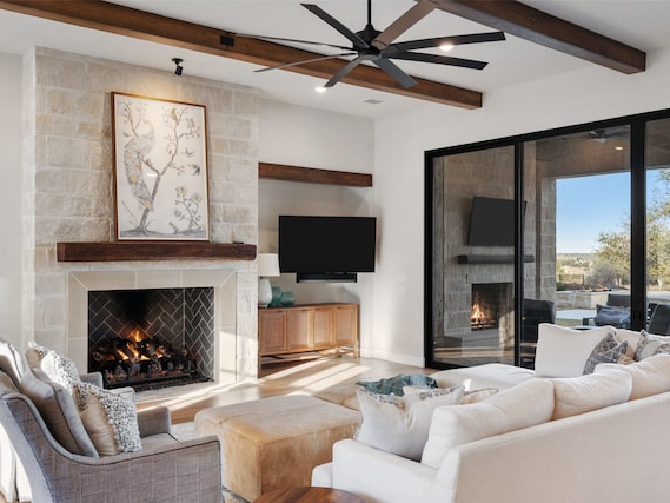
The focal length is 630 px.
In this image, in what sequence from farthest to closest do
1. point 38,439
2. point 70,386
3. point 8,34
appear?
1. point 8,34
2. point 70,386
3. point 38,439

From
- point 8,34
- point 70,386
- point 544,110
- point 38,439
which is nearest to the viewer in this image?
point 38,439

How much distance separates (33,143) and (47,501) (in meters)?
3.71

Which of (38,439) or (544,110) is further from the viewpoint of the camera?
(544,110)

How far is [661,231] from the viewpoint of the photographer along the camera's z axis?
5.19 m

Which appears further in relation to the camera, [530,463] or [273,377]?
[273,377]

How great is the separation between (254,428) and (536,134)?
4209 mm

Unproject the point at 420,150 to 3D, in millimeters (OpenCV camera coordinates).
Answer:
(1001, -1179, 7284)

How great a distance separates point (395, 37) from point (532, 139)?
3.23 meters

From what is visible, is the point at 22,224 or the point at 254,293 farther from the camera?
the point at 254,293

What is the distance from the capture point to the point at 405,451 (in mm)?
2373

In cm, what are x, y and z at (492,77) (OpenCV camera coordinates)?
(151, -167, 598)

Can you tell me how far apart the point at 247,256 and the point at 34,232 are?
6.29 ft

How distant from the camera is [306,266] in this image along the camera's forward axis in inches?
285

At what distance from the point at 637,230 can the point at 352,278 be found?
340cm

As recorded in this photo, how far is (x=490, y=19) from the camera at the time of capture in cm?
396

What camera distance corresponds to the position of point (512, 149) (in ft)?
20.9

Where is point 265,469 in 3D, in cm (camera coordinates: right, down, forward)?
(-34, 107, 309)

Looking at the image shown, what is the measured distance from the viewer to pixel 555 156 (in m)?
5.99

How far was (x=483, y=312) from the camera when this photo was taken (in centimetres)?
669

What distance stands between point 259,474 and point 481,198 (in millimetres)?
4414

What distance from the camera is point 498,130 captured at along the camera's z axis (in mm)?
6447

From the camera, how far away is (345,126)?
7659 mm
